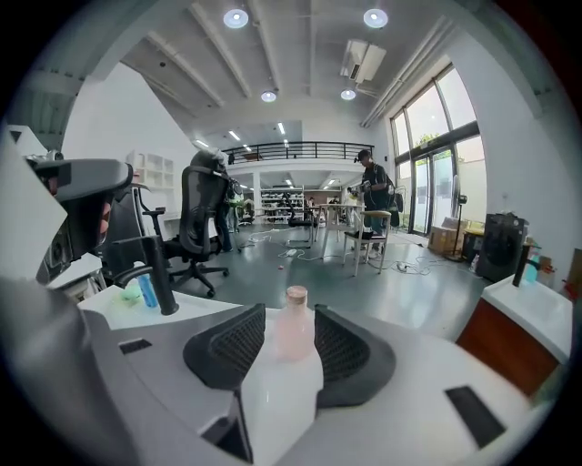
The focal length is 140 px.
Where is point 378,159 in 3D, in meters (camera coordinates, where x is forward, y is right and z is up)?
(4.969, 3.821, 3.327)

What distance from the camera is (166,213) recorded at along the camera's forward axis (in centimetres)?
215.9

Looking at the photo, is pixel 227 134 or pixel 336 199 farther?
pixel 336 199

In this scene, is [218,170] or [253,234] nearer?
[218,170]

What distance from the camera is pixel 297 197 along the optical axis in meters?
6.060

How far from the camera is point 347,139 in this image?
520.8cm

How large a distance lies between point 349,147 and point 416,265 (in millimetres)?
5778

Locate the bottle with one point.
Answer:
(294,335)

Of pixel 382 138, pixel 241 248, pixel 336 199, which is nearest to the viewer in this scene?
pixel 241 248

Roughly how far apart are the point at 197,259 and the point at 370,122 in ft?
25.368

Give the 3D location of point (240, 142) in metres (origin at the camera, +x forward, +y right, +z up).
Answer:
(5.546, -2.432, 4.418)

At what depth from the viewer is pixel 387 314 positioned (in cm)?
78.1

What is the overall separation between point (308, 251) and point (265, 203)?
14.745ft

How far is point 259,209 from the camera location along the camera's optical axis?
595.1cm

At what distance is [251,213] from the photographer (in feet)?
19.769

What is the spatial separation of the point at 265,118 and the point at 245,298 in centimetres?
689.5

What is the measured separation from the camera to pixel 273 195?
6049 mm

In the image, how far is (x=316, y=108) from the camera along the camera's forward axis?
4.789 metres
